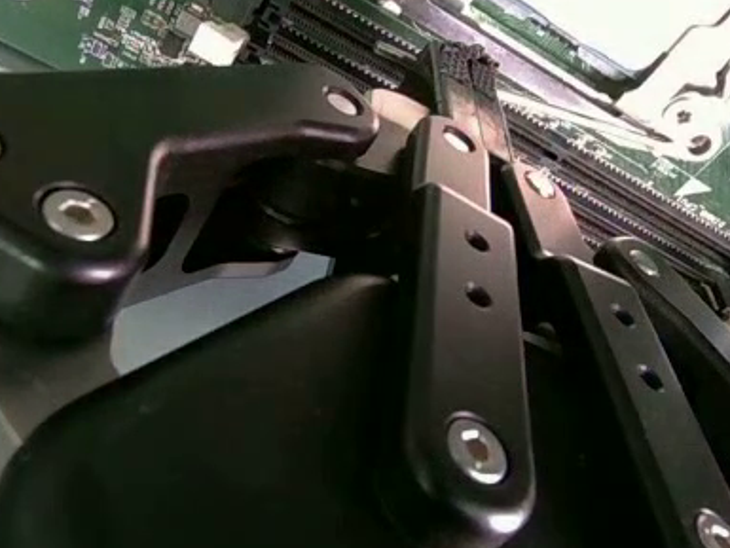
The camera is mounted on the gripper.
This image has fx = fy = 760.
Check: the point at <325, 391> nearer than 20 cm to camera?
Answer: yes
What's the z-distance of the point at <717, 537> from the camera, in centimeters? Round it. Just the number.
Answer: 7
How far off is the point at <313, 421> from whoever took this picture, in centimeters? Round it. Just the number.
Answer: 7
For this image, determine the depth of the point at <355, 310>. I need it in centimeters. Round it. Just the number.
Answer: 9
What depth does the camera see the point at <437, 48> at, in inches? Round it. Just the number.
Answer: 6
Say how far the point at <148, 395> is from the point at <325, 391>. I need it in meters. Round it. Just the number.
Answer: 0.02
